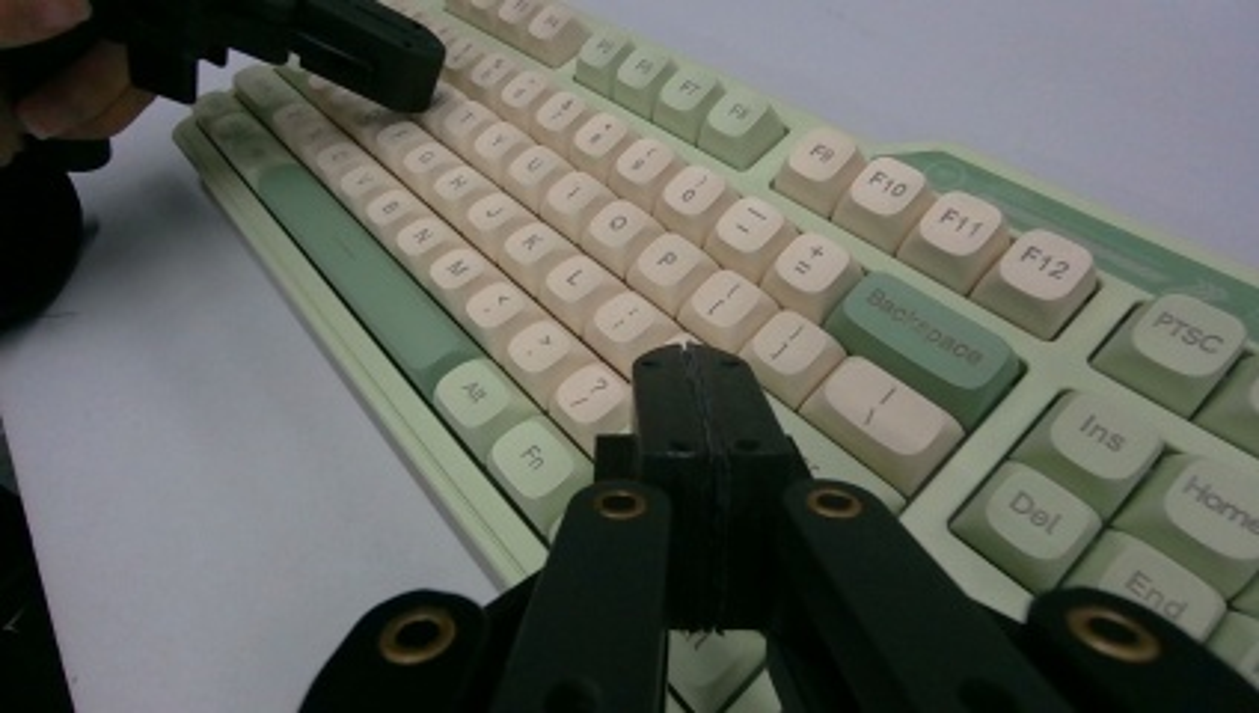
Q1. Compute the real length of the green Backspace key.
A. 8 cm
B. 4 cm
C. 2 cm
A1. B.

Q2. Do you know how wide the green Backspace key is? Roughly is fine.
A2. 2 cm.

Q3. what is distance of the green Backspace key to the camera
A. 13 cm
B. 24 cm
A3. A.

